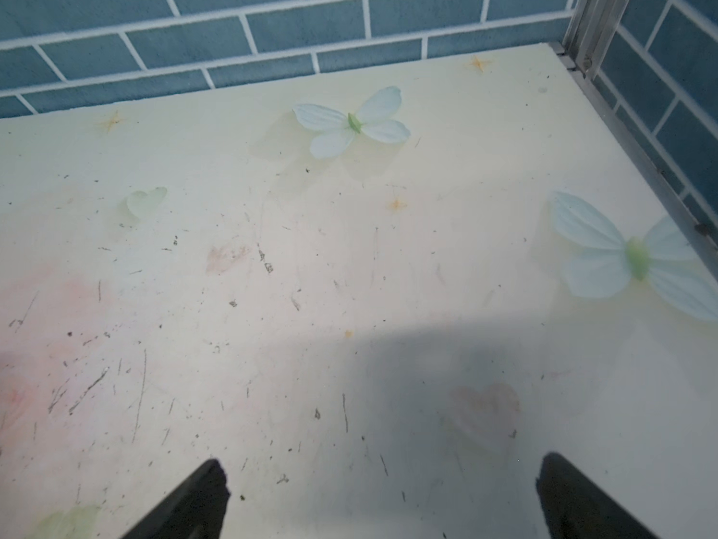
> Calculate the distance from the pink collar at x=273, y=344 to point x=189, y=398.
I can't tell, because I don't see any pink collar.
> the depth at point x=501, y=249?
0.219 metres, roughly.
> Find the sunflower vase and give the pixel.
I'd need a view that shows the sunflower vase, and this one doesn't.
> Locate the floral-printed tabletop and estimate the distance from the camera (m).
x=357, y=285, 0.215 metres
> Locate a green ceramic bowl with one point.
The camera can't see the green ceramic bowl from here.
